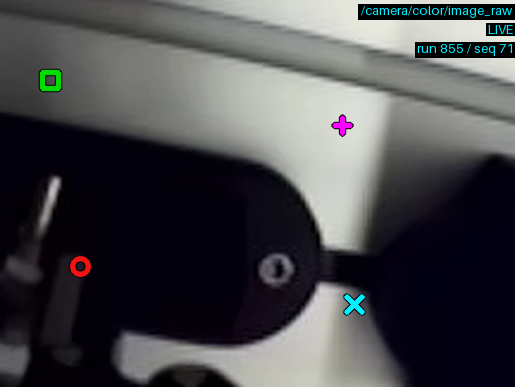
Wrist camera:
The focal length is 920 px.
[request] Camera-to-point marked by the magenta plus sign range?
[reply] 219 mm
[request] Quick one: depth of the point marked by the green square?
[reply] 209 mm
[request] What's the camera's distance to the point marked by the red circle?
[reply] 167 mm
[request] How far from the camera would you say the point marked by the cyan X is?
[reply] 232 mm
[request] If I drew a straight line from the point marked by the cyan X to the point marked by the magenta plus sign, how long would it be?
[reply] 47 mm
